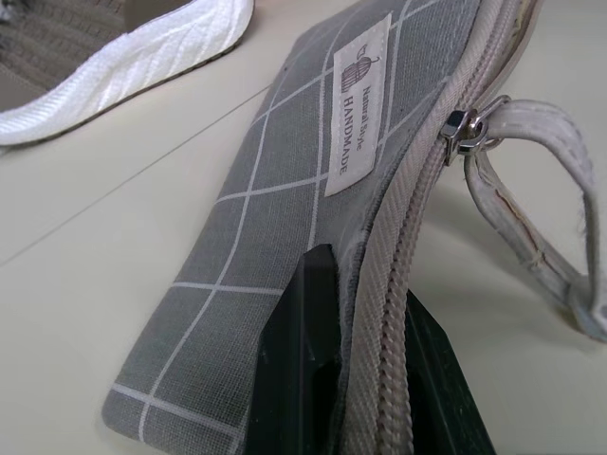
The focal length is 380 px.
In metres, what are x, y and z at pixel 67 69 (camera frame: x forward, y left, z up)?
(0.263, 0.166, 0.112)

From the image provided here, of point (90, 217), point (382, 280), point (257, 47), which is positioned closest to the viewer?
point (382, 280)

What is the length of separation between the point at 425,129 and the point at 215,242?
0.093m

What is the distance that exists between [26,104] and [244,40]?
16.7cm

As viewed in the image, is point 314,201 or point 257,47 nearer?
point 314,201

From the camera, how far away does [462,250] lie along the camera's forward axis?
0.112 m

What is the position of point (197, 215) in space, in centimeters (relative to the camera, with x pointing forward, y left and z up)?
(17.1, 4.8, 0.6)

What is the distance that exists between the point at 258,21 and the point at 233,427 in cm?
31.7

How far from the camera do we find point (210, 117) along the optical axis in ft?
0.764

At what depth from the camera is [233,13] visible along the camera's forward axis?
0.906 ft

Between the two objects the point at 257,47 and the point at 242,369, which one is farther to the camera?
the point at 257,47

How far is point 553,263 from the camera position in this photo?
0.099m

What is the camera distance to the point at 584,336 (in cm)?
9.1

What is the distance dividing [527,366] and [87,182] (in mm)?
240

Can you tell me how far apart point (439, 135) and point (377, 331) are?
43 millimetres

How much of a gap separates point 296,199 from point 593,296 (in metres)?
0.085

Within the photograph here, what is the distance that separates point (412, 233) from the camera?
67mm

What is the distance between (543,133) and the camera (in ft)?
0.236

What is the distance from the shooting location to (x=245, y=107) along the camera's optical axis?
226mm

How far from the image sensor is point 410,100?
0.316 ft

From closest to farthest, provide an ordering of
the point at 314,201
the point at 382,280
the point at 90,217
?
the point at 382,280
the point at 314,201
the point at 90,217

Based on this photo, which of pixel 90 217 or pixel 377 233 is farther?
pixel 90 217

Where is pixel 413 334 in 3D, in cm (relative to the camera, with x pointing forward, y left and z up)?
(6.3, -1.8, -1.8)
